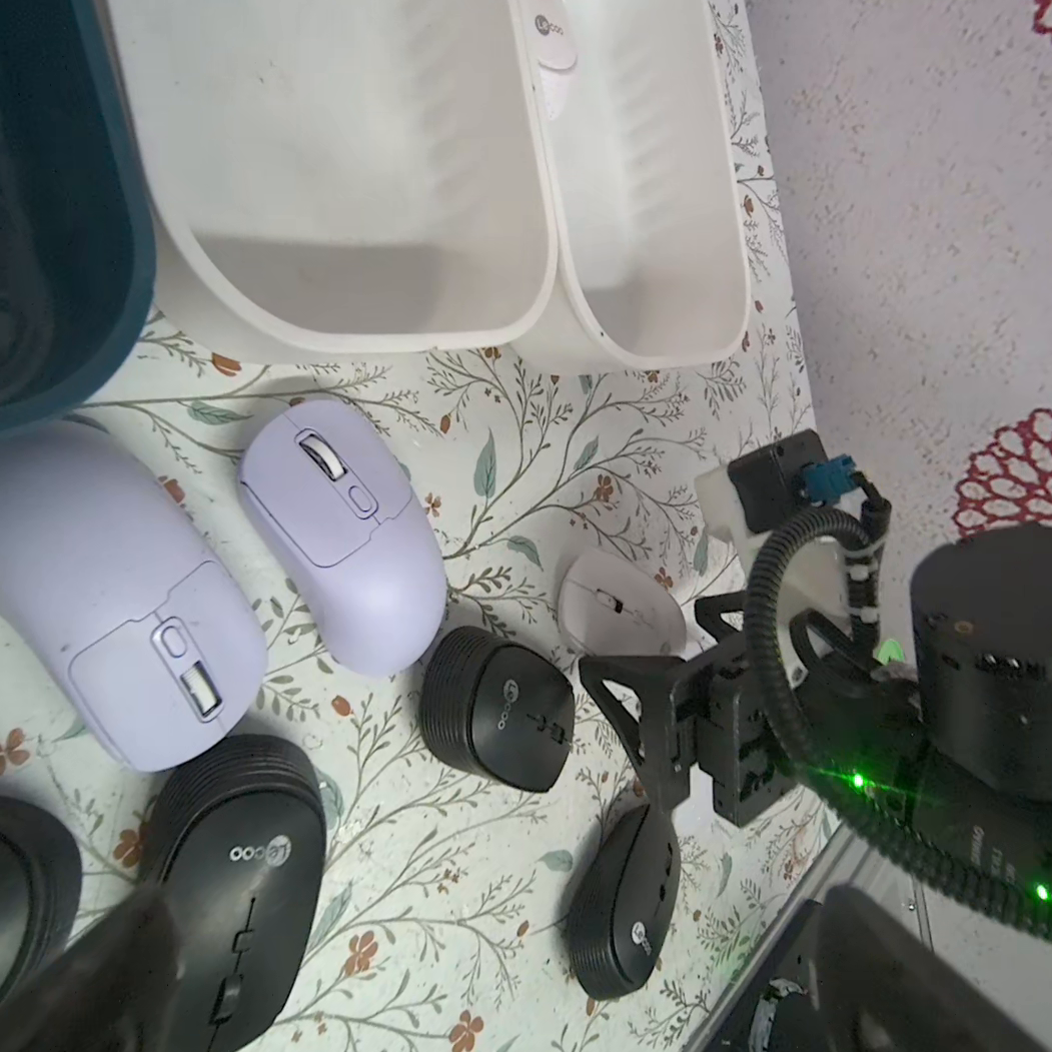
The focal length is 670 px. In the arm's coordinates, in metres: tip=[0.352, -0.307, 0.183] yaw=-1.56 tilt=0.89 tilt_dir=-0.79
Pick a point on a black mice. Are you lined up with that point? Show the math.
Black mice: pixel (235, 835)
Spot straight below the gripper: (175, 752)
Gap right in the image ~ 0.017 m
Gap up in the image ~ -0.026 m
Image right, in the arm's axes = (cos(yaw), sin(yaw)) = (cos(-1.56), sin(-1.56)) = (0.011, -1.000)
Image up, in the arm's axes = (-sin(yaw), cos(yaw)) = (1.000, 0.011)
Move = gap right * image right + gap up * image up = 0.017 * (0.011, -1.000) + (-0.026) * (1.000, 0.011) = (-0.026, -0.017) m
New position = tip + move = (0.352, -0.307) + (-0.026, -0.017) = (0.326, -0.324) m
Distance to move = sqrt((-0.026)**2 + (-0.017)**2) = 0.031 m
Lined up (within 0.02 m)? 0.031 >= 0.02, so no
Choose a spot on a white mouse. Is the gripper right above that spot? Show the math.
White mouse: pixel (68, 539)
Spot straight below the gripper: (175, 752)
Gap right in the image ~ -0.033 m
Gap up in the image ~ 0.061 m
Image right, in the arm's axes = (cos(yaw), sin(yaw)) = (cos(-1.56), sin(-1.56)) = (0.011, -1.000)
Image up, in the arm's axes = (-sin(yaw), cos(yaw)) = (1.000, 0.011)
Move = gap right * image right + gap up * image up = -0.033 * (0.011, -1.000) + 0.061 * (1.000, 0.011) = (0.061, 0.034) m
New position = tip + move = (0.352, -0.307) + (0.061, 0.034) = (0.413, -0.273) m
Distance to move = sqrt(0.061**2 + 0.034**2) = 0.070 m
Lined up (within 0.02 m)? 0.070 >= 0.02, so no
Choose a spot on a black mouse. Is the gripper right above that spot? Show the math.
Black mouse: pixel (616, 914)
Spot straight below the gripper: (175, 752)
Gap right in the image ~ 0.210 m
Gap up in the image ~ -0.101 m
Image right, in the arm's axes = (cos(yaw), sin(yaw)) = (cos(-1.56), sin(-1.56)) = (0.011, -1.000)
Image up, in the arm's axes = (-sin(yaw), cos(yaw)) = (1.000, 0.011)
Move = gap right * image right + gap up * image up = 0.210 * (0.011, -1.000) + (-0.101) * (1.000, 0.011) = (-0.099, -0.211) m
New position = tip + move = (0.352, -0.307) + (-0.099, -0.211) = (0.253, -0.518) m
Distance to move = sqrt((-0.099)**2 + (-0.211)**2) = 0.233 m
Lined up (within 0.02 m)? 0.233 >= 0.02, so no
